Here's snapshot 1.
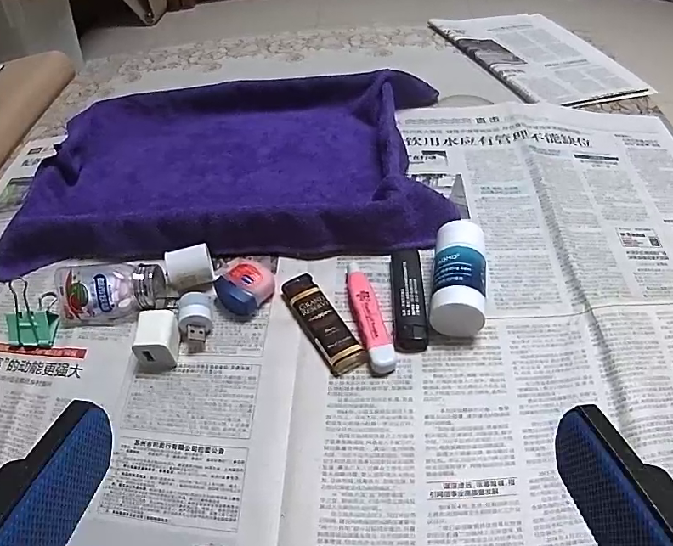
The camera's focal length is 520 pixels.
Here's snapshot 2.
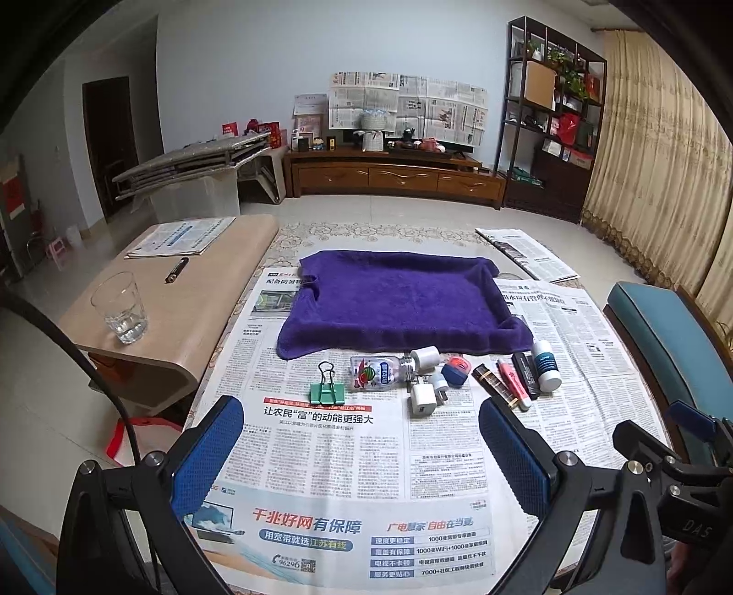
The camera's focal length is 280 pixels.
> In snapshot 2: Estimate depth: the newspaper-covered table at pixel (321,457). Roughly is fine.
It's 28 cm away.
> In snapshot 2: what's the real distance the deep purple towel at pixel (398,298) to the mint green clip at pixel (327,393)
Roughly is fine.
approx 22 cm
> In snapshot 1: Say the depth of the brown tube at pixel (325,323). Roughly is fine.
34 cm, roughly.
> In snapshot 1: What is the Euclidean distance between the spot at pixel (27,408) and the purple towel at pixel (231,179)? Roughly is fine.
Close to 26 cm.
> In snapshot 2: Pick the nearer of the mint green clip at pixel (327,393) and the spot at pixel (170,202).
The mint green clip at pixel (327,393), I think.
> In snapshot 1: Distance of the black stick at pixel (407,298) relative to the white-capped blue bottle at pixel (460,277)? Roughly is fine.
I get 4 cm.
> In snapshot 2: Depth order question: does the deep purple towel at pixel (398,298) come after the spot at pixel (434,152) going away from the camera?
Nope
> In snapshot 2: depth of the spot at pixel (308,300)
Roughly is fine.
It's about 43 cm away.
